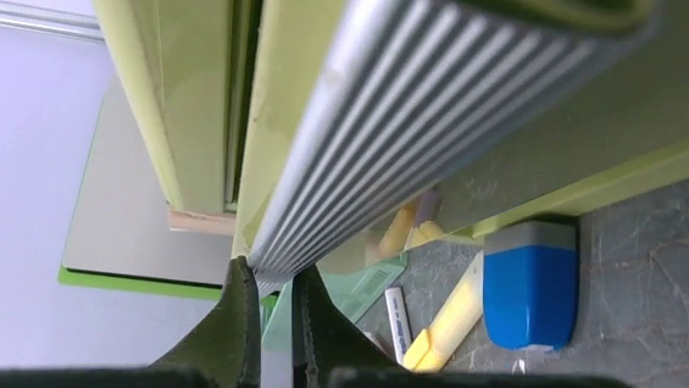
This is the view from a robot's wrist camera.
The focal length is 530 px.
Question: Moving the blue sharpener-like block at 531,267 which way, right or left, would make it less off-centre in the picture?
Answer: Left.

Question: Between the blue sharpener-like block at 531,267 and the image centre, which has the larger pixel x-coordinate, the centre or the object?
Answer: The object.

